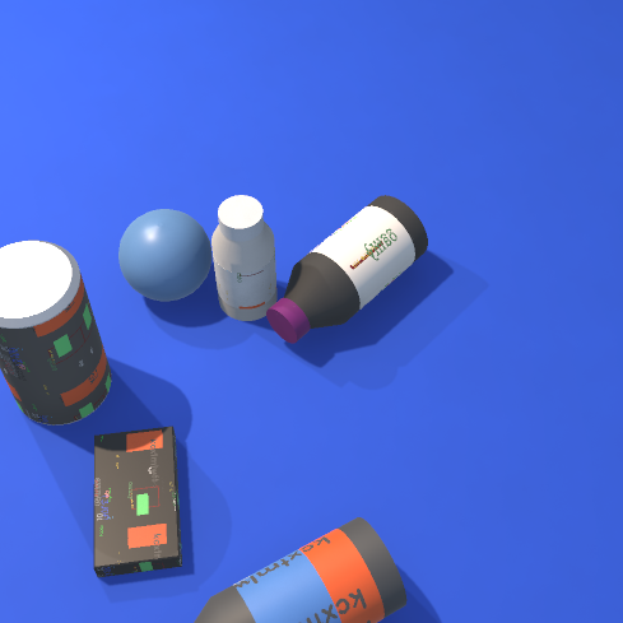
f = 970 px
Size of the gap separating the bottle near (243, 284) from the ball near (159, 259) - 0.5 cm
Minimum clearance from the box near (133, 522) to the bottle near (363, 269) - 10.0 cm
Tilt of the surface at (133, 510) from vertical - 90 deg
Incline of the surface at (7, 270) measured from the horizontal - 0 deg
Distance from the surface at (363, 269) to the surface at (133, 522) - 22.8 cm
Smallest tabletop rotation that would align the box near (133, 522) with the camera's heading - 7 deg
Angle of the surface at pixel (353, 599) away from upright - 51 deg
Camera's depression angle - 54 deg
